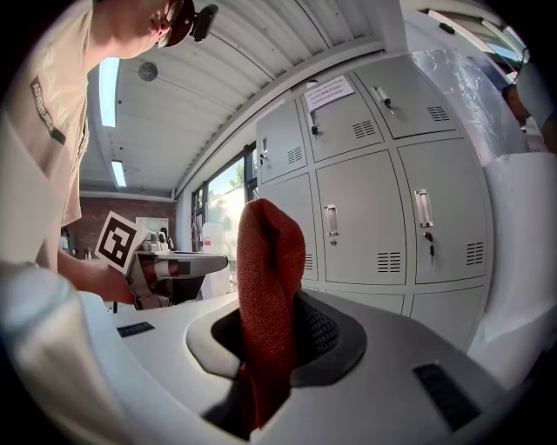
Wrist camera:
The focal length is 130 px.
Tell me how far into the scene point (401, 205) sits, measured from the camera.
Looking through the camera, point (401, 205) is about 30.1 cm away.

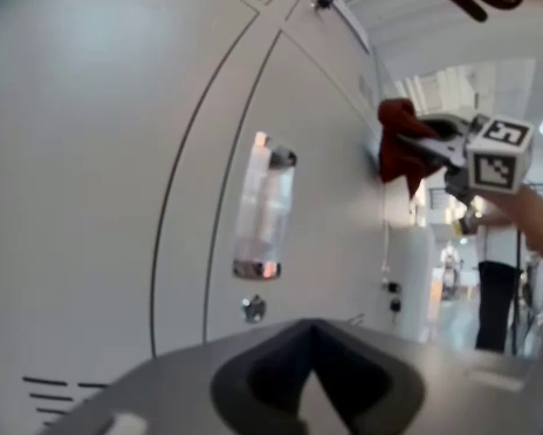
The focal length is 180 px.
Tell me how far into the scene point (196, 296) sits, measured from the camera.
Looking through the camera, point (196, 296) is about 10.0 cm away.

